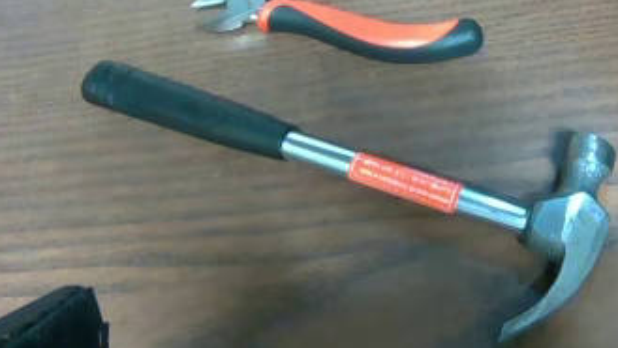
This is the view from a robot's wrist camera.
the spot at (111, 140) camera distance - 23 cm
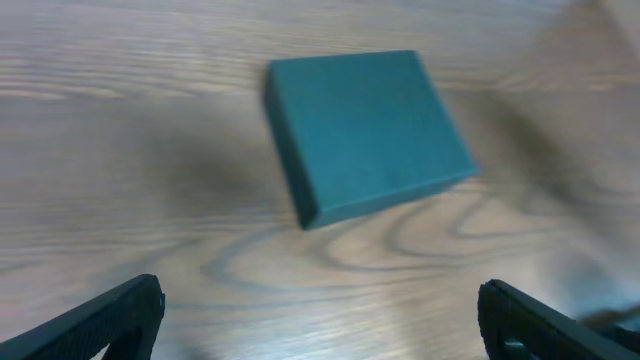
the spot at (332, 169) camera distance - 32 cm
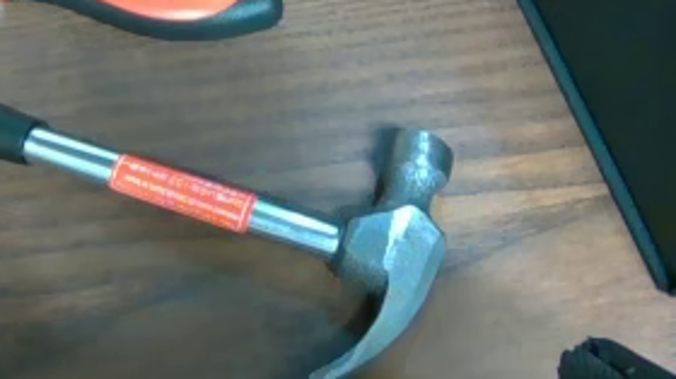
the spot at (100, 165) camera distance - 18 cm
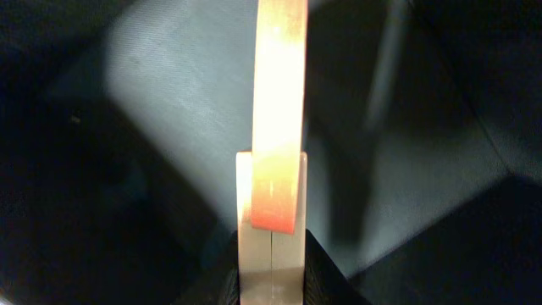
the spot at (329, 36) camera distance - 14 cm
